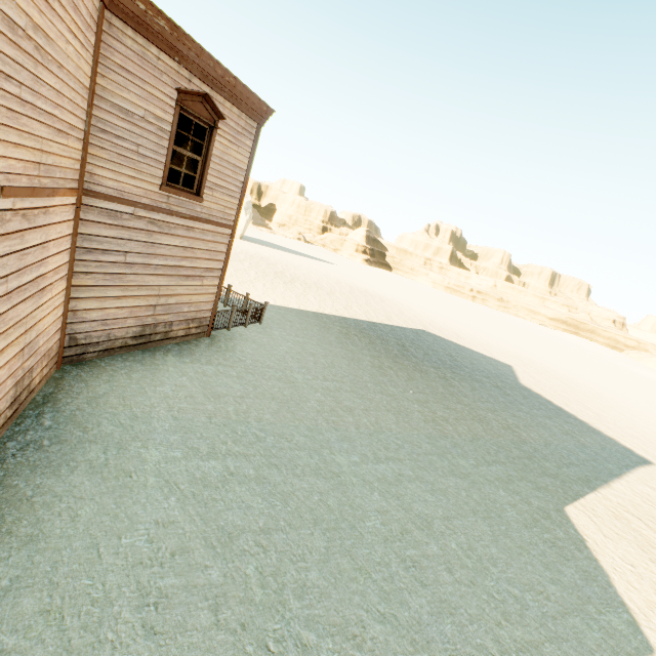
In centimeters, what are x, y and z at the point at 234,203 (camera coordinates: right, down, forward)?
(-275, -365, 962)

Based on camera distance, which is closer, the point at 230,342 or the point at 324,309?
the point at 230,342

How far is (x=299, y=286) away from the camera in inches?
1012

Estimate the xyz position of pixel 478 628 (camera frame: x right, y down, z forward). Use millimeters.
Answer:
(2108, 4224, 4605)

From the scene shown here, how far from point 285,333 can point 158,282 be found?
6.22 meters

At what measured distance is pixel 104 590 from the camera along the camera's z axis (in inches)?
143

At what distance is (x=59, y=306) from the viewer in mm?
6297

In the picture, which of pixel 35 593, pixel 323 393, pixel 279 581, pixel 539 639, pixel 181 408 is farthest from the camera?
pixel 323 393

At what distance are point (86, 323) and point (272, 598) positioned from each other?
651cm

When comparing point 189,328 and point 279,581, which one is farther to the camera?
point 189,328

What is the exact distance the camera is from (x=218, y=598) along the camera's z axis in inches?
155

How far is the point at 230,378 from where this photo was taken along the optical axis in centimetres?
886

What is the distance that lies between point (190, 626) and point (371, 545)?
283cm

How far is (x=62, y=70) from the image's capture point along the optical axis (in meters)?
4.46

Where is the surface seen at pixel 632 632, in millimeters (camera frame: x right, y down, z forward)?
(5012, 5012, 5391)

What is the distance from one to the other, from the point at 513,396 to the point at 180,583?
1645 cm

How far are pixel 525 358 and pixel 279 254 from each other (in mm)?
30275

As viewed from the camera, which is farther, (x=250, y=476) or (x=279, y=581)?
(x=250, y=476)

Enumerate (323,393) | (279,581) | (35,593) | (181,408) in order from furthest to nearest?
(323,393)
(181,408)
(279,581)
(35,593)

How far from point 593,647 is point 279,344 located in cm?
1036

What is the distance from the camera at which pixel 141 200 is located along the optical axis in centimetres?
716

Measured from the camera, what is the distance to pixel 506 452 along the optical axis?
33.2 ft

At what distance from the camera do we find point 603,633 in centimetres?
519
